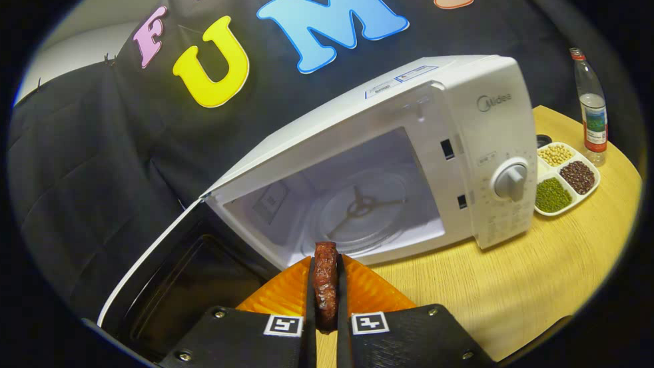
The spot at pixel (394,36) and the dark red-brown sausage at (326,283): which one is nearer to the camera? The dark red-brown sausage at (326,283)
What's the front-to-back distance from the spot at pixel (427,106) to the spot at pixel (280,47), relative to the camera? About 0.334m
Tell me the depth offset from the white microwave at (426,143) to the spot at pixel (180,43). About 0.334m
